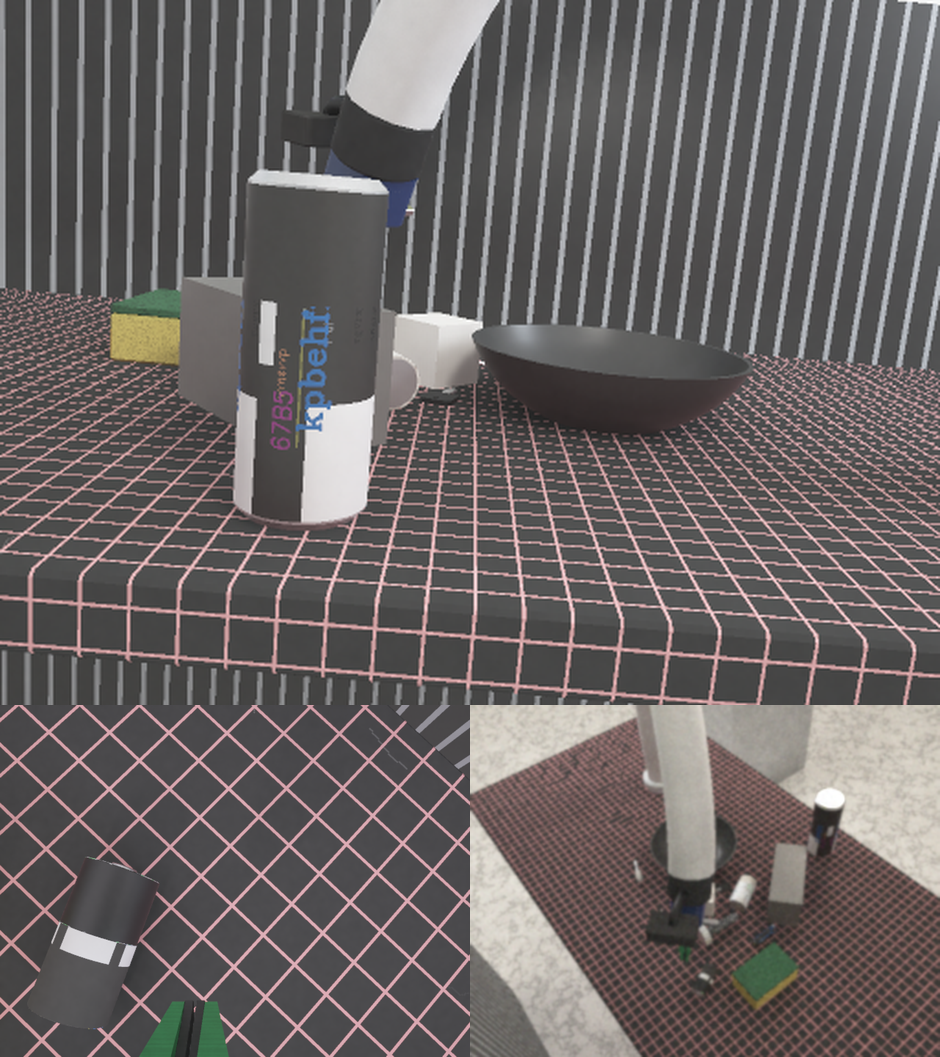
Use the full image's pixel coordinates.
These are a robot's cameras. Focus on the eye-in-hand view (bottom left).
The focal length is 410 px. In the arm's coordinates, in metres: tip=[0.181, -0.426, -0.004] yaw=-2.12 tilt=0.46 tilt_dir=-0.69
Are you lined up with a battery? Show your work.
Battery: at (93, 945)
Spot straight below the gripper: (197, 992)
Offset right in the image ≈ -0.032 m
Offset up in the image ≈ 0.018 m
Image right, in the arm's axes = (cos(yaw), sin(yaw)) = (cos(-2.12), sin(-2.12)) = (-0.522, -0.853)
Image up, in the arm's axes = (-sin(yaw), cos(yaw)) = (0.853, -0.522)
Move = offset right * image right + offset up * image up = -0.032 * (-0.522, -0.853) + 0.018 * (0.853, -0.522) = (0.032, 0.018) m
Target = tip + move = (0.181, -0.426) + (0.032, 0.018) = (0.213, -0.408) m
Length of the move = sqrt(0.032^2 + 0.018^2) = 0.037 m
Lined up (within 0.02 m)? 0.037 >= 0.02, so no
